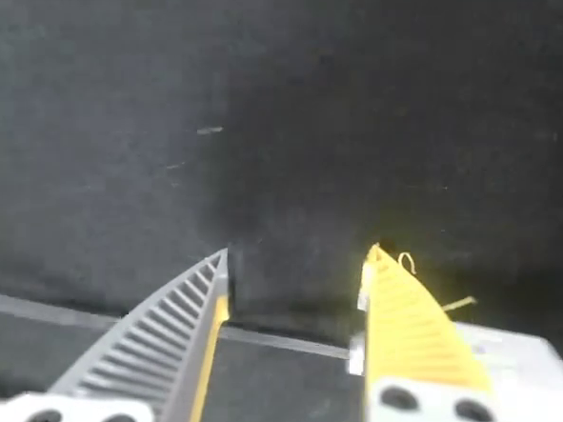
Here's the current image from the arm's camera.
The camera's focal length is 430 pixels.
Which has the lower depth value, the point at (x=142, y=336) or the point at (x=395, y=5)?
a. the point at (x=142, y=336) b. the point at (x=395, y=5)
a
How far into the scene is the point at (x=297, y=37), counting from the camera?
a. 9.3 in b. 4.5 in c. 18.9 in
b
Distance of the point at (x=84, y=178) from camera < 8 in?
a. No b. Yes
b
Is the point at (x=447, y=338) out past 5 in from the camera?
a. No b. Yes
a
